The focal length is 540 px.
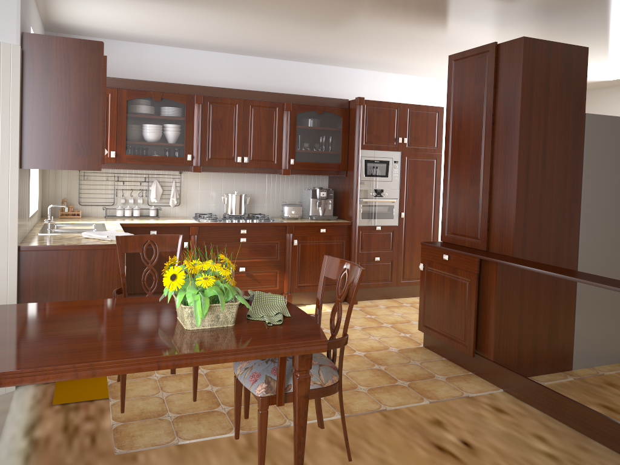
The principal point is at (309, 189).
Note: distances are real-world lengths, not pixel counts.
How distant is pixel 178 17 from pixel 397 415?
3.19 m

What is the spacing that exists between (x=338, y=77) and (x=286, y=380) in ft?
14.3

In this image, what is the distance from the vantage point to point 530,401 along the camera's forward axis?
308 centimetres

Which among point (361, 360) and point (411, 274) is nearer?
point (361, 360)

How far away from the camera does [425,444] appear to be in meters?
2.60

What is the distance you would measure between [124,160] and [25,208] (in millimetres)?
1259

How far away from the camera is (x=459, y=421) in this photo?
9.36 feet

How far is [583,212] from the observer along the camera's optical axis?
3.63 meters

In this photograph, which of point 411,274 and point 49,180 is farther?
point 411,274

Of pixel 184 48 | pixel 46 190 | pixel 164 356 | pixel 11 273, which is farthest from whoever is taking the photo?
pixel 184 48

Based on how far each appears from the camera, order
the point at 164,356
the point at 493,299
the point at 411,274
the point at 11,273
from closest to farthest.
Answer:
1. the point at 164,356
2. the point at 11,273
3. the point at 493,299
4. the point at 411,274

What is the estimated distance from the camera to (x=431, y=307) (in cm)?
388

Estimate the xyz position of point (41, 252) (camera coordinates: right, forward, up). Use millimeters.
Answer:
(-1567, 3124, -365)

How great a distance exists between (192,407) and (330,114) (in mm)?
3203

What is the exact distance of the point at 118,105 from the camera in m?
4.53

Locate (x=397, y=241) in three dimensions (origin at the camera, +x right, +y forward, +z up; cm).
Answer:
(90, 553, -53)

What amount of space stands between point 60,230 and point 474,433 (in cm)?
301

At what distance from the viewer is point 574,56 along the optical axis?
139 inches

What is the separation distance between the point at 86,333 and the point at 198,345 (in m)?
0.38

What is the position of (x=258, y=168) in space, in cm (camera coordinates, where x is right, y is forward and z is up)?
(-48, 504, 20)

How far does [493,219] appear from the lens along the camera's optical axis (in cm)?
358

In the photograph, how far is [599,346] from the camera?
375 centimetres

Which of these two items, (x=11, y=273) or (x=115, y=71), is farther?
(x=115, y=71)
